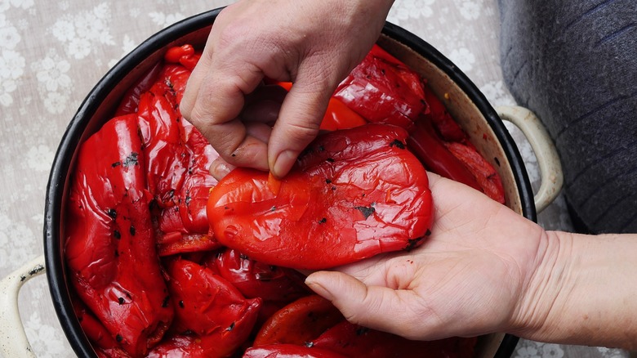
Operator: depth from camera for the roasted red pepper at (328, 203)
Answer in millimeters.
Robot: 451 mm from the camera.
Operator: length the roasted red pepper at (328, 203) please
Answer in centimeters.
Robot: About 11.1 cm.
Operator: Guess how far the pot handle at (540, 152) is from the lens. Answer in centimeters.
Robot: 52.4 cm or so.
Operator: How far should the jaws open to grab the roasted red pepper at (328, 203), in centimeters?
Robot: Roughly 6.3 cm.
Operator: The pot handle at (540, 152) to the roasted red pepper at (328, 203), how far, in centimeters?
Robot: Just about 15.0 cm.
